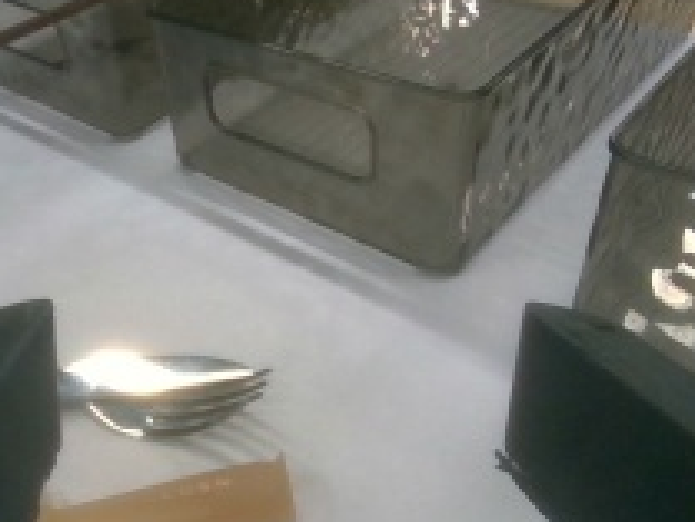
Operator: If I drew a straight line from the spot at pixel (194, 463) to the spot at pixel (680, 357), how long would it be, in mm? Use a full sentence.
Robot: The distance of the spot at pixel (194, 463) from the spot at pixel (680, 357) is about 149 mm.
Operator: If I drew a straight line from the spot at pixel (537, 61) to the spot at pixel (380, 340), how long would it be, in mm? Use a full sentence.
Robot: The distance of the spot at pixel (537, 61) from the spot at pixel (380, 340) is about 108 mm.
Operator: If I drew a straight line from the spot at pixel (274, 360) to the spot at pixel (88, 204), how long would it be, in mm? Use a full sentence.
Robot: The distance of the spot at pixel (274, 360) from the spot at pixel (88, 204) is about 135 mm.
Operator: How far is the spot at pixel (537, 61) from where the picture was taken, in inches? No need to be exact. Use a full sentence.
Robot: From the viewpoint of this photo, the spot at pixel (537, 61) is 10 in away.
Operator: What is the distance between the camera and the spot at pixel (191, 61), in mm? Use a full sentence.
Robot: The spot at pixel (191, 61) sits 300 mm from the camera.
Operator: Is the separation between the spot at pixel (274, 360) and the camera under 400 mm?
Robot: Yes.
